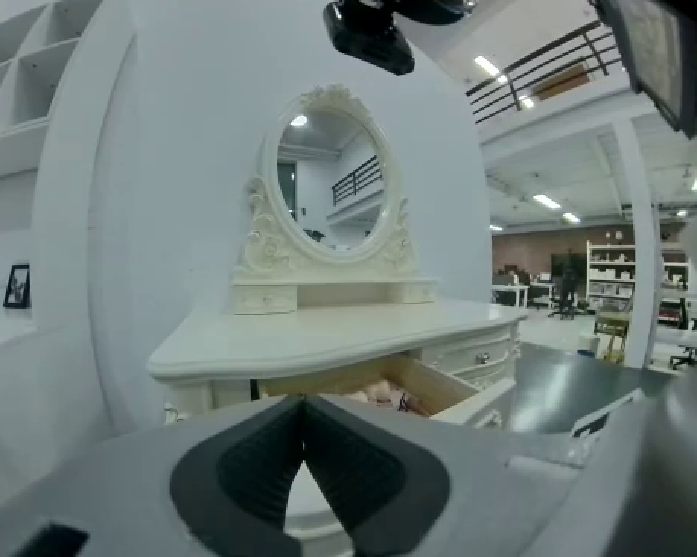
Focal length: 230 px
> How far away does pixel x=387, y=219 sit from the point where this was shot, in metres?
0.903
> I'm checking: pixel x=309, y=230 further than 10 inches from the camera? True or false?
true
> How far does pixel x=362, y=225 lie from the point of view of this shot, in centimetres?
88.9
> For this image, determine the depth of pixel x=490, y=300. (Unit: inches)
51.6
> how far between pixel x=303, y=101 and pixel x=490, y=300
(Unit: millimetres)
1392
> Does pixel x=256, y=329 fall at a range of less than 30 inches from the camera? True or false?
true
